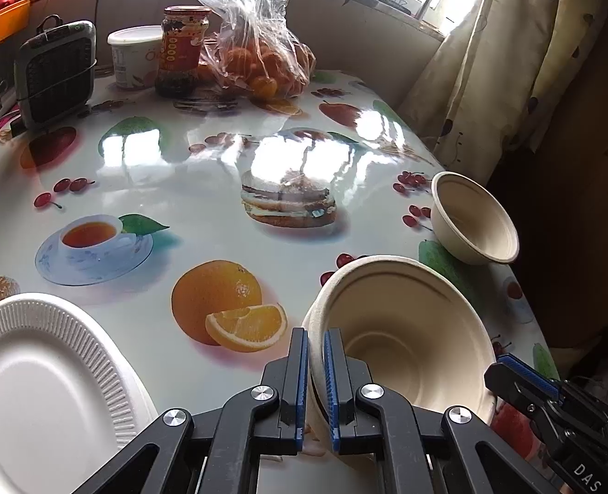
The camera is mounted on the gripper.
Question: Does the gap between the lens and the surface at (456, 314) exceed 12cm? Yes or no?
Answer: Yes.

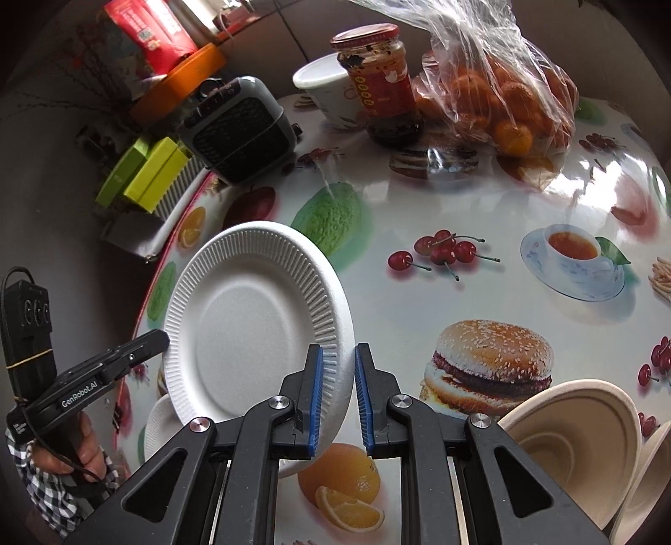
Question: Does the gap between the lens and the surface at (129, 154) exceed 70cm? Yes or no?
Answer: No.

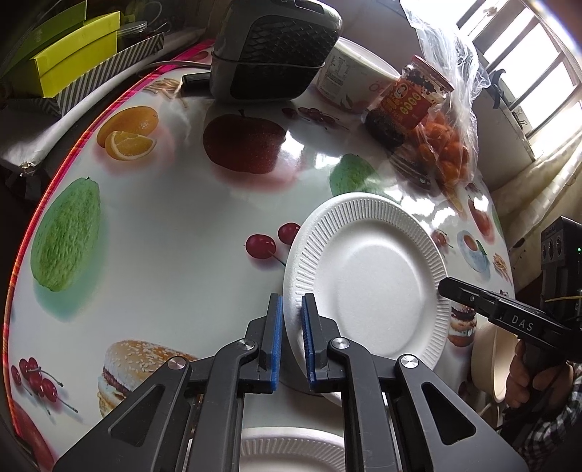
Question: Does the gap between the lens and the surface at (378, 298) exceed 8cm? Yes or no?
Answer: Yes.

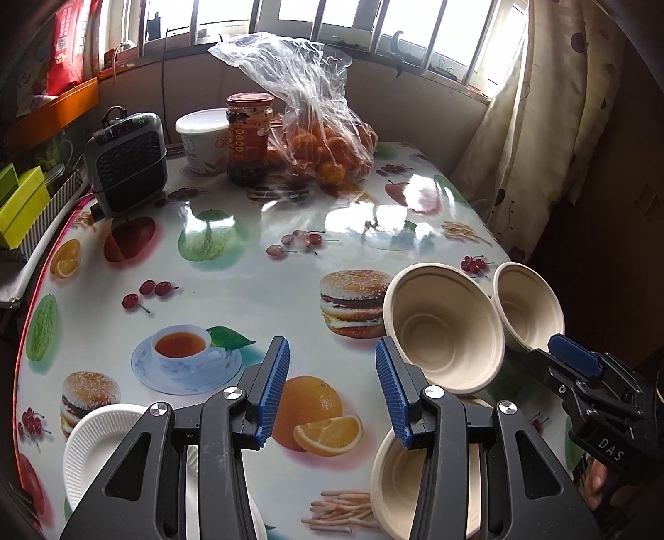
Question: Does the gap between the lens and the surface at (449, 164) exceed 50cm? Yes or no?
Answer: Yes.

